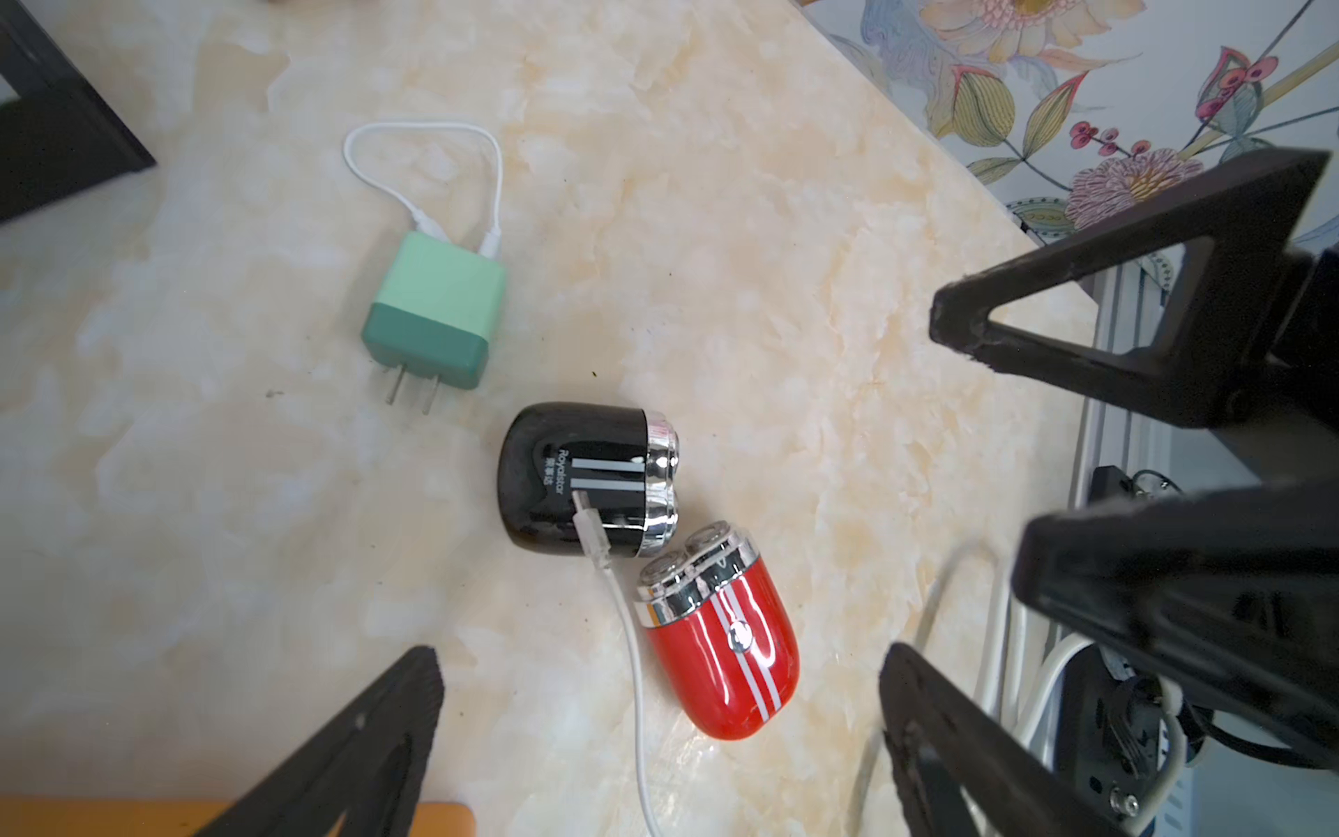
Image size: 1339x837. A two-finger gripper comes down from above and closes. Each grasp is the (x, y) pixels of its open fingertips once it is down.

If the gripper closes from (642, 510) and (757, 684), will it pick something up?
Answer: No

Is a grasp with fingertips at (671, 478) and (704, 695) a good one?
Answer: No

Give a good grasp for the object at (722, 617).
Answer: [[656, 732], [740, 518]]

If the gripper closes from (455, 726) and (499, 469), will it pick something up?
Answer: No

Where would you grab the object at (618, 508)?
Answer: [[469, 471], [681, 495]]

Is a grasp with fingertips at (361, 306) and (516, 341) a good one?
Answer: Yes

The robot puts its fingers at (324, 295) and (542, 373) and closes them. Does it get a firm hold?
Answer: Yes

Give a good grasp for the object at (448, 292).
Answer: [[357, 301], [518, 358]]

